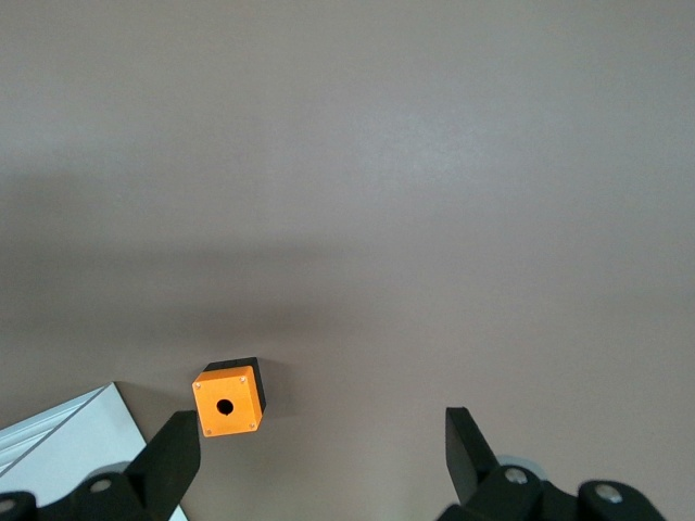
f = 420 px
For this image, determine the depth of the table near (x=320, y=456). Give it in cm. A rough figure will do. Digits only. 61
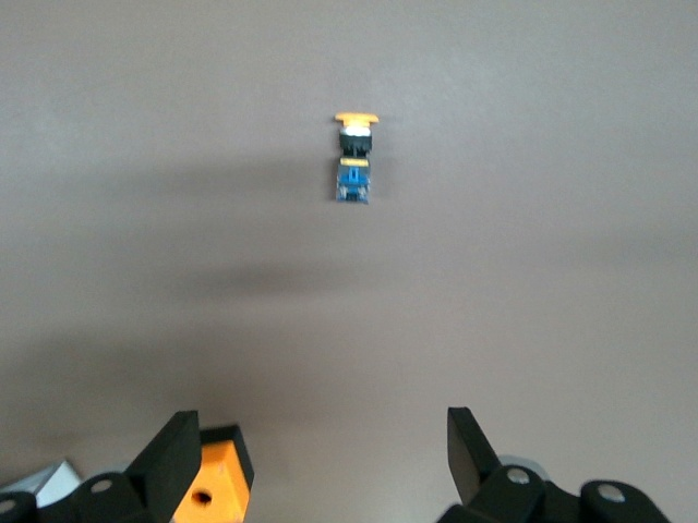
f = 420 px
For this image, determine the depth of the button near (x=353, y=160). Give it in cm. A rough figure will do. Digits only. 37
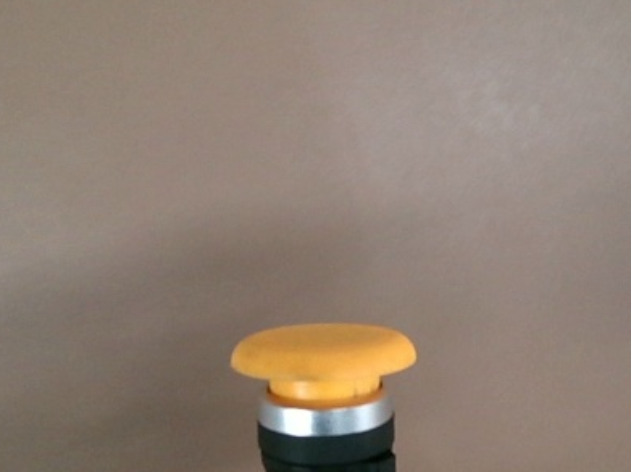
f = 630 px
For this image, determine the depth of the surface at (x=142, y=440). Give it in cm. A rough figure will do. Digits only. 35
